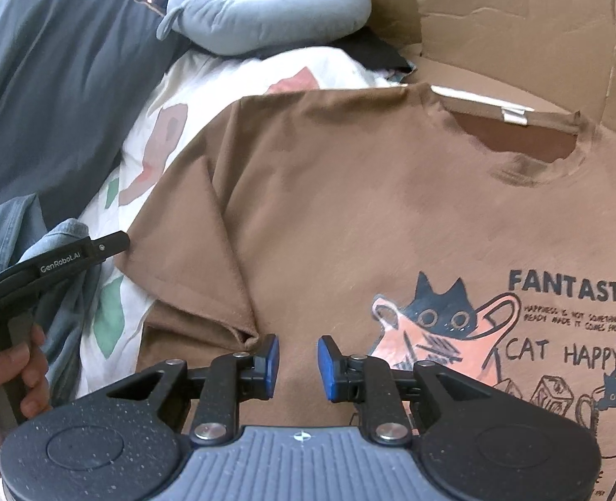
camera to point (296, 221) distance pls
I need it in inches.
9.2in
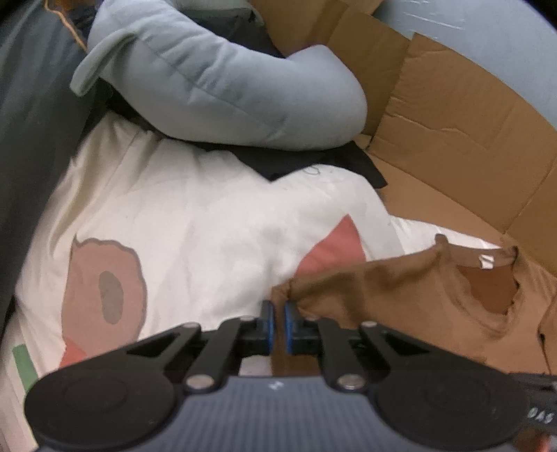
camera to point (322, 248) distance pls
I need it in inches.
6.8in
